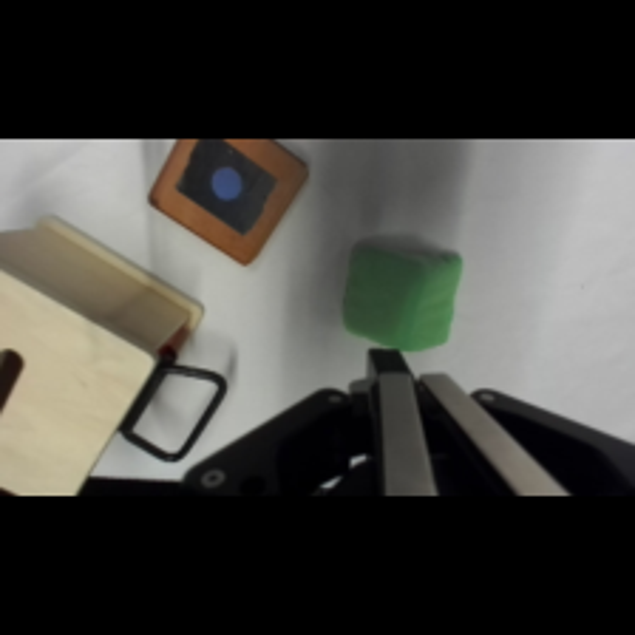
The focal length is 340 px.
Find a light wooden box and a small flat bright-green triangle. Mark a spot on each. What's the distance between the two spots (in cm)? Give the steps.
Light wooden box: at (72, 369), depth ≈ 22.3 cm
Small flat bright-green triangle: at (403, 293), depth ≈ 27.7 cm
Difference in the image plane ≈ 23.6 cm
Depth difference = 27.7 − 22.3 = 5.4 cm
Total distance = √(difference in the image plane² + depth difference²) = √(23.6² + 5.4²) = 24.2 cm
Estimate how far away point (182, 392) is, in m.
0.349
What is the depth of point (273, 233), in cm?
30.2
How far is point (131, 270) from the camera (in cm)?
30.2
